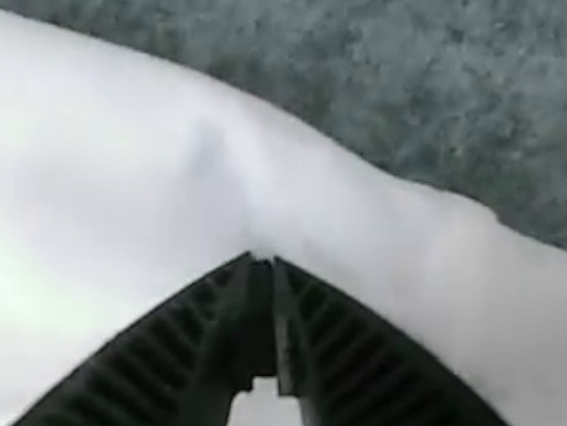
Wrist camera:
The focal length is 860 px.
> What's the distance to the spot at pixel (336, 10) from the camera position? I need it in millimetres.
116 millimetres
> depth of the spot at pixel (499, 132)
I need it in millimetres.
123 millimetres
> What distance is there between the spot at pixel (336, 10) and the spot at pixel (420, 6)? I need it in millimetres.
11 millimetres
